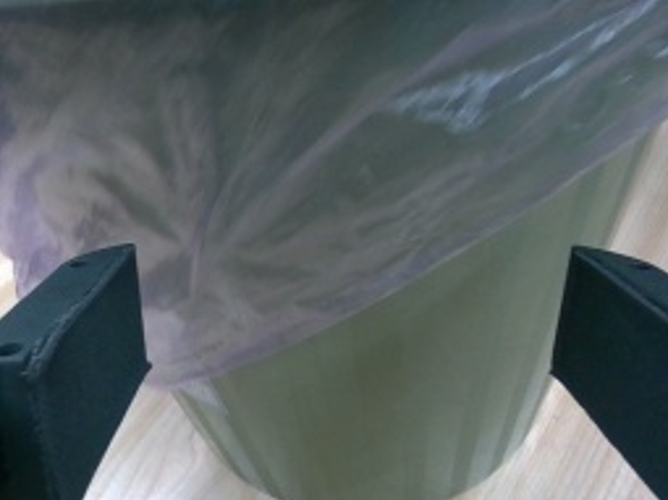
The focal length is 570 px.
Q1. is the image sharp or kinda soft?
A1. It's fairly soft and low-res, with little fine detail.

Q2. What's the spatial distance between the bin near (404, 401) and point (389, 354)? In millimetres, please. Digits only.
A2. 22

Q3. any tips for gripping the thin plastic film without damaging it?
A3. Pinch a loose fold gently and lift slowly, since thin film can tear or slip.

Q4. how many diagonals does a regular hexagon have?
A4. A hexagon has 9 diagonals.

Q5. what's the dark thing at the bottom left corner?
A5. It's one of the gripper's own dark fingers.

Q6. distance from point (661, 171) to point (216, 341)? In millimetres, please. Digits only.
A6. 315

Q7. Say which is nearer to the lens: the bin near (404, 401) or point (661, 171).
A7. bin near (404, 401)

